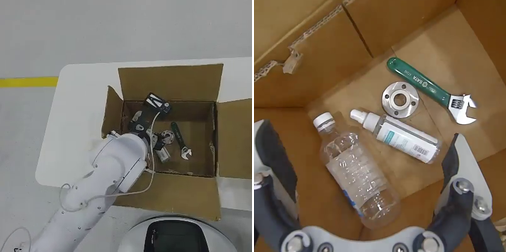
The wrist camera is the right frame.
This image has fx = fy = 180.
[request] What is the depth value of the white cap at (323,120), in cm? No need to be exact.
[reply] 27 centimeters
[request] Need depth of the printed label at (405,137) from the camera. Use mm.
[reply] 250 millimeters
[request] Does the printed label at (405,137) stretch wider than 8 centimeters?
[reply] Nope
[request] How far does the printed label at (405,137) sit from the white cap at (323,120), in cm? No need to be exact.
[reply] 12 centimeters
